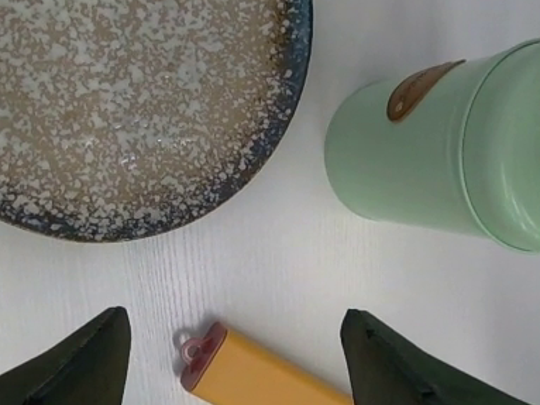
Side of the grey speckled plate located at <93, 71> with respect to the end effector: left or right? Left.
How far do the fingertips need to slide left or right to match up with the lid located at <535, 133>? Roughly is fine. Right: 139 millimeters.
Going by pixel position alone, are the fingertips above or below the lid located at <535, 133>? Below.
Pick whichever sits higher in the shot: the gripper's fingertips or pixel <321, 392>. The gripper's fingertips.
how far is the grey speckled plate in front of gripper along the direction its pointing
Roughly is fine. 221 millimeters.
